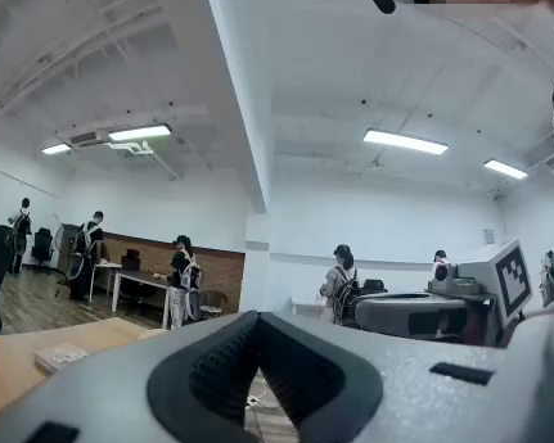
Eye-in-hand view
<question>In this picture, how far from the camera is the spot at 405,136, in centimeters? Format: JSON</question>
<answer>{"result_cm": 204.7}</answer>
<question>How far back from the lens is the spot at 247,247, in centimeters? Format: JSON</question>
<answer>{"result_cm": 332.4}</answer>
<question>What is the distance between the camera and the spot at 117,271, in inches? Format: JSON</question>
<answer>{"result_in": 106.2}</answer>
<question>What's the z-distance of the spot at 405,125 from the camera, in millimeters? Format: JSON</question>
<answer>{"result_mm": 2532}</answer>
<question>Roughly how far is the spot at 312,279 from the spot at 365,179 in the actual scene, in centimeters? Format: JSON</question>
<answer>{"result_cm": 217.0}</answer>
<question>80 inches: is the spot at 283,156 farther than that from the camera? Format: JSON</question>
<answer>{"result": true}</answer>
